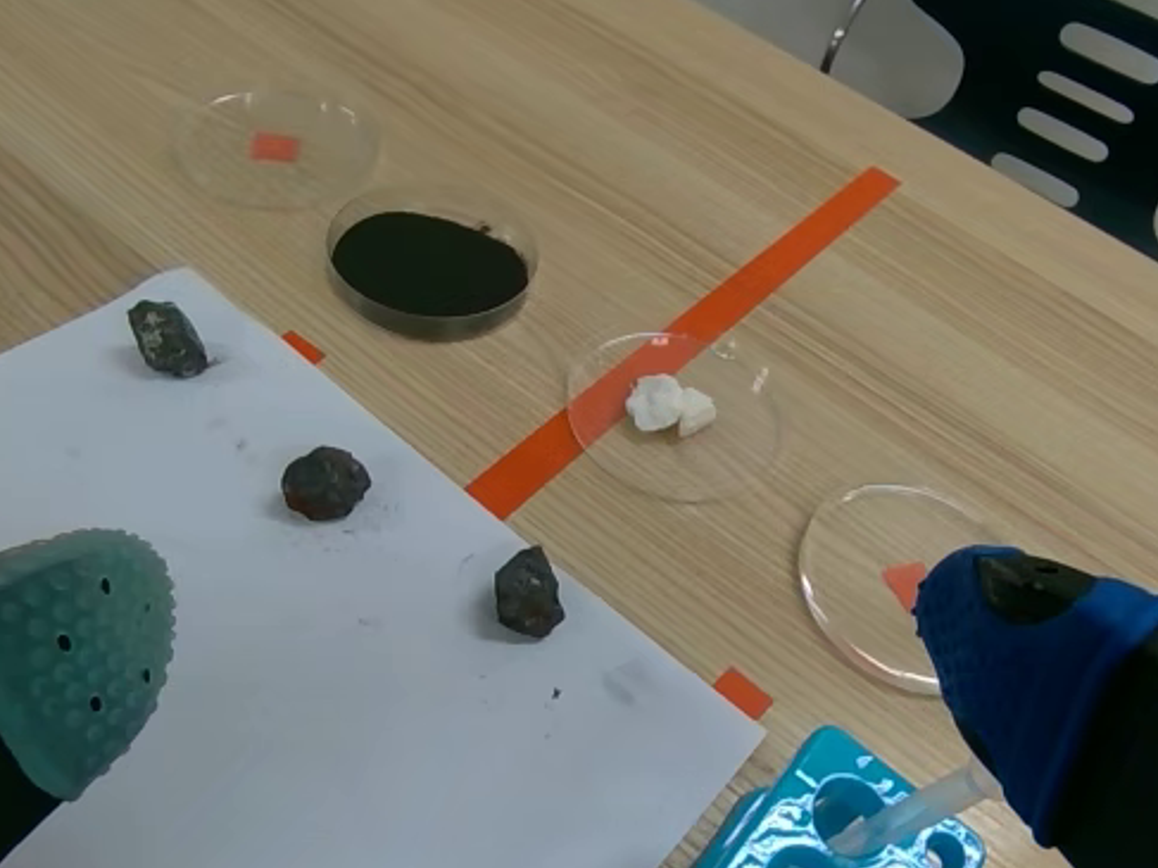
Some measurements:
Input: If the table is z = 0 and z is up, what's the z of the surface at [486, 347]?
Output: Roughly 0 mm.
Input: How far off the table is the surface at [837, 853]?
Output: Roughly 18 mm.
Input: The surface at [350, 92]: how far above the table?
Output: Roughly 0 mm.
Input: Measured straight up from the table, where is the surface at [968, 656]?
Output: Roughly 196 mm.
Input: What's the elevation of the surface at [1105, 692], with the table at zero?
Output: Roughly 211 mm.
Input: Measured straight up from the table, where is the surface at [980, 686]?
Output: Roughly 196 mm.
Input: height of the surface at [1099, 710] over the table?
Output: Roughly 209 mm.
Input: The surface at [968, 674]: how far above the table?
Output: Roughly 195 mm.
